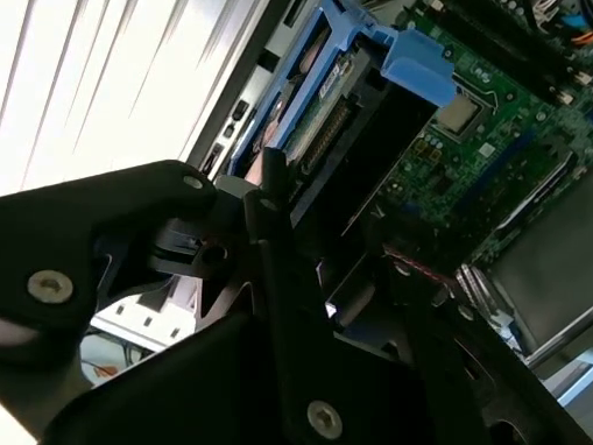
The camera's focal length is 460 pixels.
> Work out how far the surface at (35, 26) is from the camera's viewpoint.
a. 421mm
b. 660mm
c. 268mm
a. 421mm
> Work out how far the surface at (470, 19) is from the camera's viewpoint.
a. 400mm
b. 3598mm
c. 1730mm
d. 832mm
a. 400mm
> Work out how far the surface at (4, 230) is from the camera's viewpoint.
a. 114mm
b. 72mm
b. 72mm
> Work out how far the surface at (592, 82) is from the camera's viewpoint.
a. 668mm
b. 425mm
b. 425mm
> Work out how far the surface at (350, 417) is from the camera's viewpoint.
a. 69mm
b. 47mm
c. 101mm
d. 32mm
a. 69mm
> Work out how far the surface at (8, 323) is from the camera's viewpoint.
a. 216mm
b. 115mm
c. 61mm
c. 61mm
